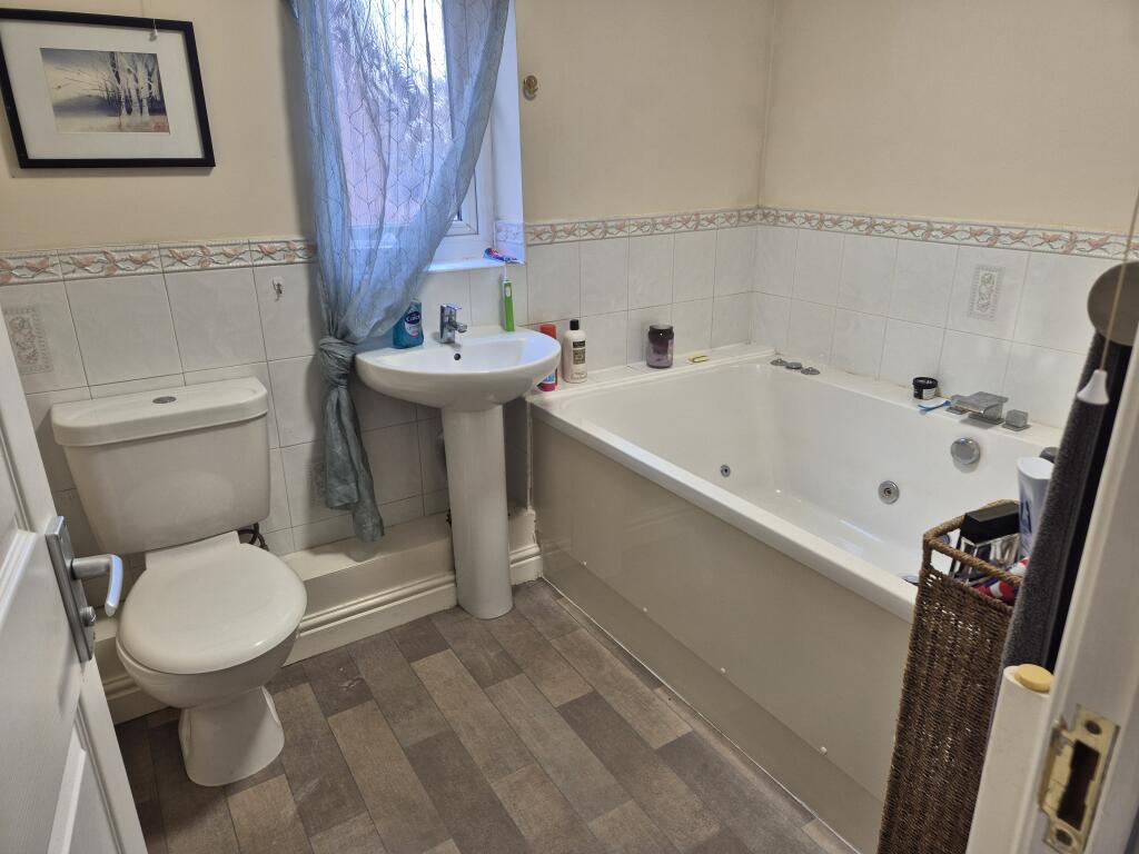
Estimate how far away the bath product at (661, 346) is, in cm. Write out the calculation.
Edges: (661, 323), (658, 369)
True size: about 15.8 cm
Apparent size = sqrt((661 - 658)^2 + (369 - 323)^2) = 46 px
Focal length: about 760 px
Distance = focal length * true size / apparent size = 760 * 15.8 / 46 = 261.0 cm
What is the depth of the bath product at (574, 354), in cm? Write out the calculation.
Edges: (574, 318), (574, 383)
True size: about 20.9 cm
Apparent size = 383 - 318 = 65 px
Distance = focal length * true size / apparent size = 760 * 20.9 / 65 = 244.4 cm
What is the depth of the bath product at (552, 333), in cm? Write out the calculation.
Edges: (548, 322), (548, 391)
True size: about 22.4 cm
Apparent size = 391 - 322 = 69 px
Distance = focal length * true size / apparent size = 760 * 22.4 / 69 = 246.7 cm
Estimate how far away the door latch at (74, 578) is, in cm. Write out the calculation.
Edges: (55, 517), (93, 657)
True size: about 14.7 cm
Apparent size = sqrt((93 - 55)^2 + (657 - 517)^2) = 145 px
Distance = focal length * true size / apparent size = 760 * 14.7 / 145 = 77.0 cm
